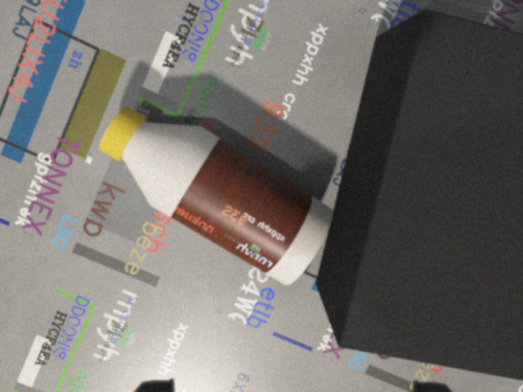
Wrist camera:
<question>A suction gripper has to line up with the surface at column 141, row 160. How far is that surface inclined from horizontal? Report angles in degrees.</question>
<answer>32</answer>
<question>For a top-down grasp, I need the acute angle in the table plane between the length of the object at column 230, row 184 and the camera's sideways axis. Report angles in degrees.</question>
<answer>32</answer>
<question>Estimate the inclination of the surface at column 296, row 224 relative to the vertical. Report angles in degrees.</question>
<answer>66</answer>
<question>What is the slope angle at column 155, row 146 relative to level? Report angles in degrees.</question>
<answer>34</answer>
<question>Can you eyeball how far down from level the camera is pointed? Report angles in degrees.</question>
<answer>80</answer>
